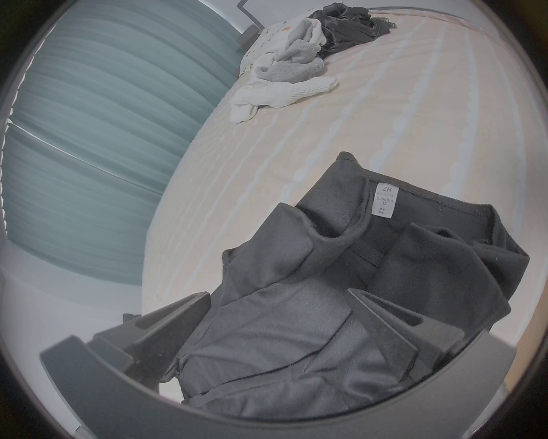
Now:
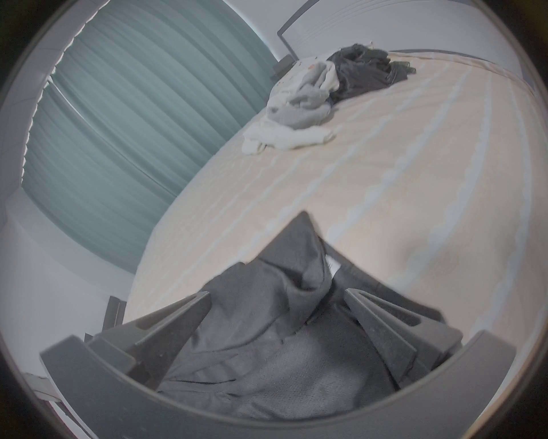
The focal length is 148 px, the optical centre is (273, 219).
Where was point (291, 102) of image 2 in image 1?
[281, 59]
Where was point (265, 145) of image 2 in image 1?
[257, 107]
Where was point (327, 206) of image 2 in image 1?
[360, 141]
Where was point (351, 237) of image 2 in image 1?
[396, 163]
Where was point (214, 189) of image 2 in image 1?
[208, 167]
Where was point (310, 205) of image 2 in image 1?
[341, 145]
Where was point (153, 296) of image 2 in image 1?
[169, 298]
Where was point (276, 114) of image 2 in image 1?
[268, 72]
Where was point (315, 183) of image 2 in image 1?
[336, 124]
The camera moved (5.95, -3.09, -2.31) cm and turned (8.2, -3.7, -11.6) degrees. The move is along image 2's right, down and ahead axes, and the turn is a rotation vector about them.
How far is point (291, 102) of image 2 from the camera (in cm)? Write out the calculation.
Same point in image 1: (281, 59)
Lens distortion: too large to triangulate
Depth ≈ 28.8 cm
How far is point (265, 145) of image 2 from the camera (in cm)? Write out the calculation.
Same point in image 1: (257, 107)
Lens distortion: too large to triangulate
Depth ≈ 39.9 cm
